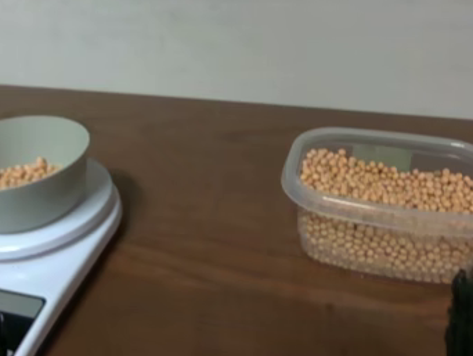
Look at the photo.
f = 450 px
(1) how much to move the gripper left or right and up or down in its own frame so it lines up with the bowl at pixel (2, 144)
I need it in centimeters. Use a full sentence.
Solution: The sideways and vertical offset from the gripper's axis to the bowl at pixel (2, 144) is 18.7 centimeters to the left and 7.0 centimeters down.
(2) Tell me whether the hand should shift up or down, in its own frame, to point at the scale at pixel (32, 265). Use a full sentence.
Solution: In gripper coordinates, pointing straight at the scale at pixel (32, 265) requires the gripper to move down.
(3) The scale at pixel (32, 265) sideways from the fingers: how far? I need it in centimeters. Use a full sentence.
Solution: In the left-right direction, the scale at pixel (32, 265) is displaced from the claw by 13.3 centimeters to the left.
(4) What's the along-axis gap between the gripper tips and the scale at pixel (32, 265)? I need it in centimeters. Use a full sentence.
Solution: Counting only the direction the gripper points, the scale at pixel (32, 265) is ahead of the jaw tips by 19.3 centimeters.
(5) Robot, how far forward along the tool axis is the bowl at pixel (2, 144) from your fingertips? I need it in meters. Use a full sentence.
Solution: Depth-wise, along the approach, the bowl at pixel (2, 144) lies in front of the fingers by 0.292 meters.
